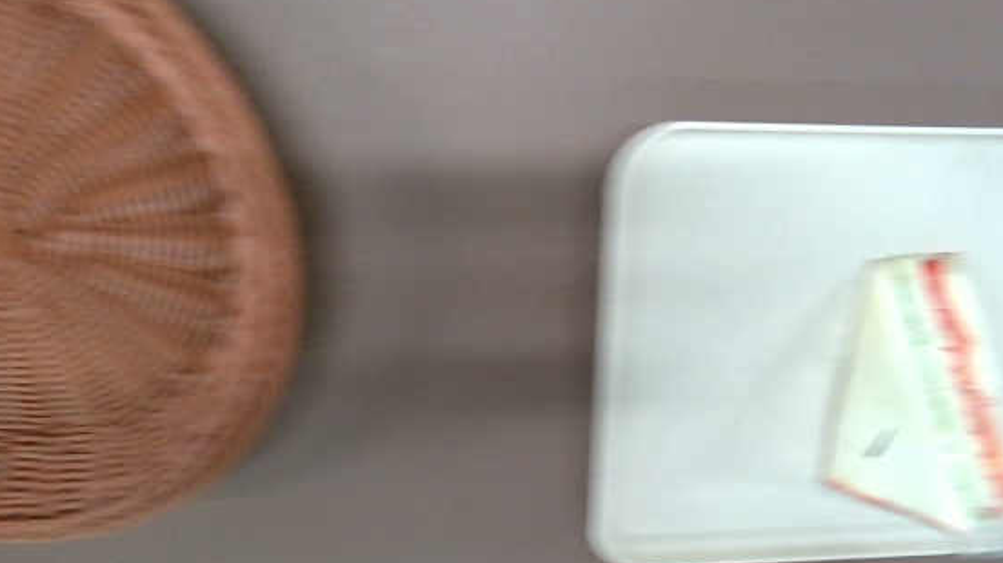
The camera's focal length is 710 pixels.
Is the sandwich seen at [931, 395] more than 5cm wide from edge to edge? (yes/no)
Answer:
Yes.
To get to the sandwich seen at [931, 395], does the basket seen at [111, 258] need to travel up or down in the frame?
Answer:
down
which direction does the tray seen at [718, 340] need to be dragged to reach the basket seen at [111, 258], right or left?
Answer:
left
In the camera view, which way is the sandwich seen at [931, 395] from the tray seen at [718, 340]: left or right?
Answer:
right
